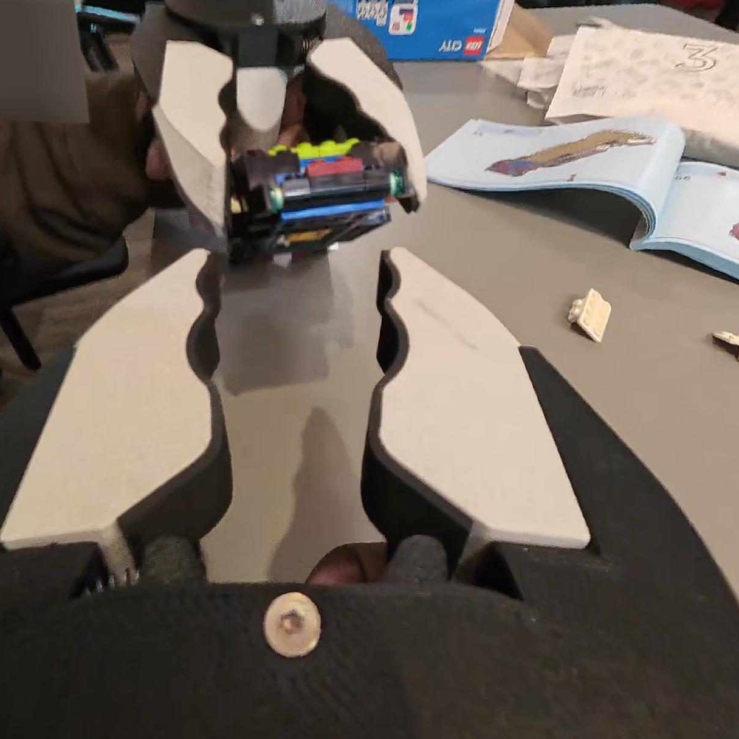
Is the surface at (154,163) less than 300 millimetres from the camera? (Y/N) Y
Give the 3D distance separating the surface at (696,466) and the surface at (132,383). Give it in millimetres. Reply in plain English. Estimated: 243 millimetres.
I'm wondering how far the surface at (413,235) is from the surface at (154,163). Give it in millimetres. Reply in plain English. ~179 millimetres
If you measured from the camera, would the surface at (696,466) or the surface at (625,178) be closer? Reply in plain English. That's the surface at (696,466).
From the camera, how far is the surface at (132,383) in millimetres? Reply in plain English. Somewhere near 81 millimetres.
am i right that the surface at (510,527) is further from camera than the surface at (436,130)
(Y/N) N
